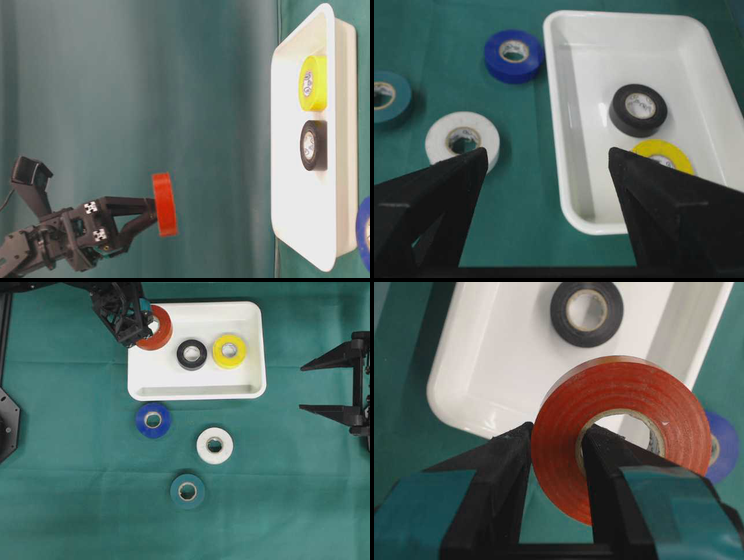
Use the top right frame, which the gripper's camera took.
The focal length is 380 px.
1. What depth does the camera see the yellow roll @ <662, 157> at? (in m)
0.410 m.
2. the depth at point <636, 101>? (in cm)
45.4 cm.
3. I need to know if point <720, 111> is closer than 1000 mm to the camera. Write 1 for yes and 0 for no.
1
